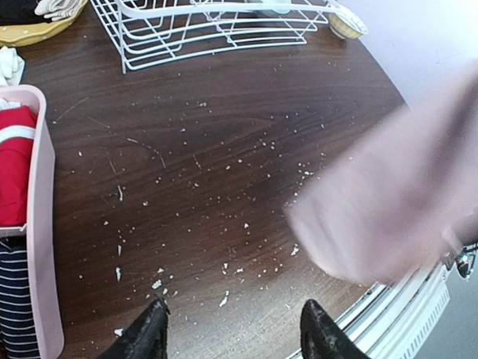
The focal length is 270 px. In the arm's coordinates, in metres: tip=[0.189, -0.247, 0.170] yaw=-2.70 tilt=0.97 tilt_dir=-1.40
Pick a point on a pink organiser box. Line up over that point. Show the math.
Pink organiser box: at (37, 230)
Where the gripper would land: (174, 307)
Gap right in the image ~ -0.115 m
Gap up in the image ~ 0.039 m
Image right, in the arm's axes = (cos(yaw), sin(yaw)) = (cos(-2.70), sin(-2.70)) = (-0.904, -0.427)
Image up, in the arm's axes = (-sin(yaw), cos(yaw)) = (0.427, -0.904)
Move = gap right * image right + gap up * image up = -0.115 * (-0.904, -0.427) + 0.039 * (0.427, -0.904) = (0.121, 0.014) m
Goal = tip + move = (0.189, -0.247) + (0.121, 0.014) = (0.310, -0.233) m
Length of the move = sqrt(0.121**2 + 0.014**2) = 0.122 m
Lined up before the move (within 0.02 m)? 0.122 >= 0.02, so no
